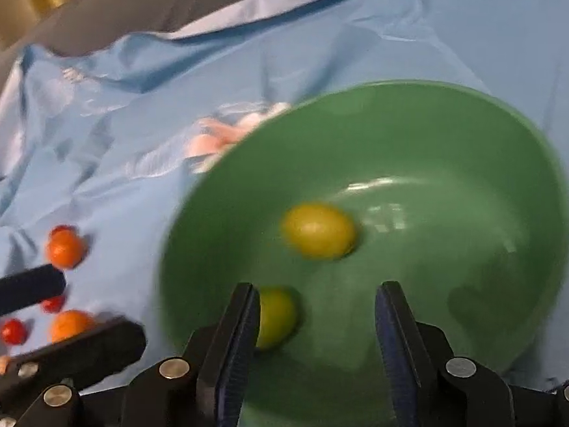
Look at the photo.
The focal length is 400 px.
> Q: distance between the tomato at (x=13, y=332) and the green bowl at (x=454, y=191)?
16.2 in
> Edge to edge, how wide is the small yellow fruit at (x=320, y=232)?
1.8 in
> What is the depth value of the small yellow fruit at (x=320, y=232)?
9.6 in
